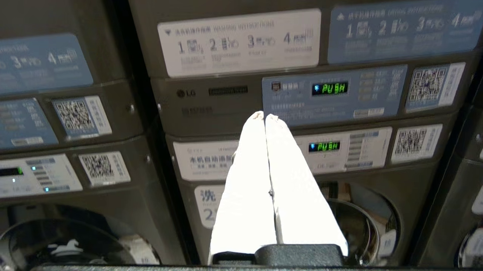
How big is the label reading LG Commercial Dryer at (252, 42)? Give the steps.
Physical size: about 28.4 cm
Edge pixels: (162, 51), (319, 36)
Size in pixels = sqrt((319 - 162)^2 + (51 - 36)^2) = 158 px
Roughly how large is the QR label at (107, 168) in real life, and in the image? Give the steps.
Physical size: about 9.6 cm
Edge pixels: (85, 171), (125, 166)
Size in pixels = sqrt((125 - 85)^2 + (171 - 166)^2) = 40 px
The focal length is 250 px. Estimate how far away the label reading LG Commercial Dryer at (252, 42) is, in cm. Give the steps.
Distance from the camera = focal length * physical size / size in pixels = 250 * 28.4 / 158 = 44.9 cm
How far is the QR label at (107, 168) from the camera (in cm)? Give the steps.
Distance from the camera = focal length * physical size / size in pixels = 250 * 9.6 / 40 = 60.0 cm
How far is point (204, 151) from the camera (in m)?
0.558
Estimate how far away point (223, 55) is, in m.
0.454
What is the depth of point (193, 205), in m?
0.643
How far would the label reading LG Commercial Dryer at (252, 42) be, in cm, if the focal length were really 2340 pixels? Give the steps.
Distance from the camera = focal length * physical size / size in pixels = 2340 * 28.4 / 158 = 420.6 cm
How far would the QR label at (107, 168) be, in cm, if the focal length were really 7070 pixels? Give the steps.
Distance from the camera = focal length * physical size / size in pixels = 7070 * 9.6 / 40 = 1696.8 cm
